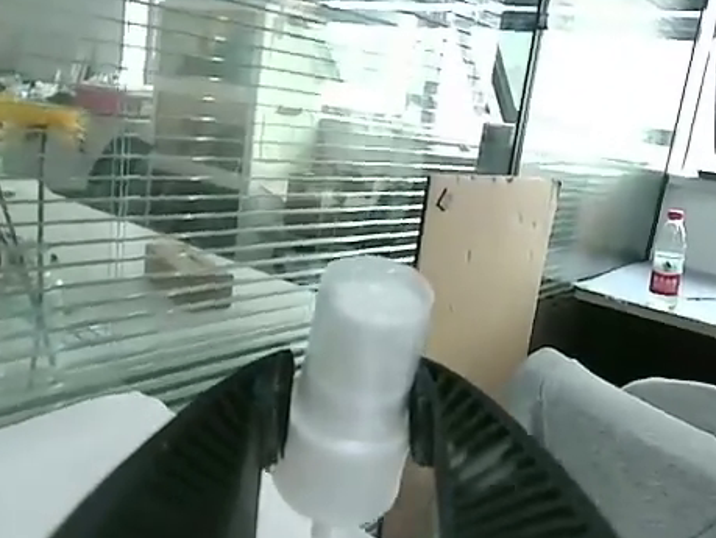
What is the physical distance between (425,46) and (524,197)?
443mm

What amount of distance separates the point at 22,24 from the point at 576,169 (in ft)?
4.144

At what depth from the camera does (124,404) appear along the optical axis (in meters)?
0.760

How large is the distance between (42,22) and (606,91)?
1.331 meters

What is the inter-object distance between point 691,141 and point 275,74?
5.529ft

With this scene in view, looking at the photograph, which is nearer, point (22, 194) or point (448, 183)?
point (22, 194)

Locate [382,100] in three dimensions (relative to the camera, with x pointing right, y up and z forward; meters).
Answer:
(0.037, 0.253, 1.050)

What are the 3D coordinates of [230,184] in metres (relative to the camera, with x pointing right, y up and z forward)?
(-0.158, 0.105, 0.876)

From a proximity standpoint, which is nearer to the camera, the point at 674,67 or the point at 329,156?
the point at 329,156

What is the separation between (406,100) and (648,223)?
1.238 meters

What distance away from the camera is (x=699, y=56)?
2061 mm

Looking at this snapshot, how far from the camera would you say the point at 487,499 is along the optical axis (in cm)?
9.1

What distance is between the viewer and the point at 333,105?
3.200 feet

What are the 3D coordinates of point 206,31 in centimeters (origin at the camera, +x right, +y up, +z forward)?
(-17.0, 26.6, 79.4)

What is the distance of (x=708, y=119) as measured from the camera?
6.881 ft

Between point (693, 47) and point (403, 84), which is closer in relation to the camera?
point (403, 84)

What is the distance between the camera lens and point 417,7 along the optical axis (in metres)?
1.052

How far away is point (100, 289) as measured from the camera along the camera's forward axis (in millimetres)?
785

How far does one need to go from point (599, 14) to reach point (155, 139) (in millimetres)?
1129

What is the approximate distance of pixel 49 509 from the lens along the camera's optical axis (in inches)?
22.74

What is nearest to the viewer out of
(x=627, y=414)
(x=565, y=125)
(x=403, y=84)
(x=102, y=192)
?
(x=627, y=414)

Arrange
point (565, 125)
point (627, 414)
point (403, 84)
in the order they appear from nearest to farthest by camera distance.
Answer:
point (627, 414) → point (403, 84) → point (565, 125)

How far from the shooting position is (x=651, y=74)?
1.830 m
